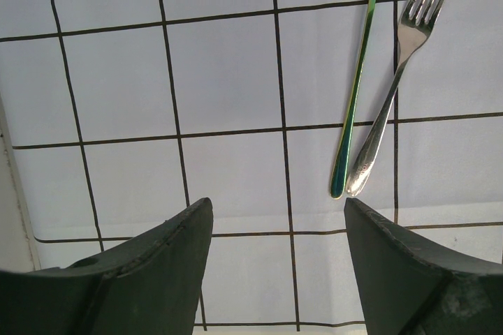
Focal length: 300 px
the green-handled utensil left/right of gripper: right
gap fingertips the silver fork: 16.6 cm
depth of the green-handled utensil: 22.8 cm
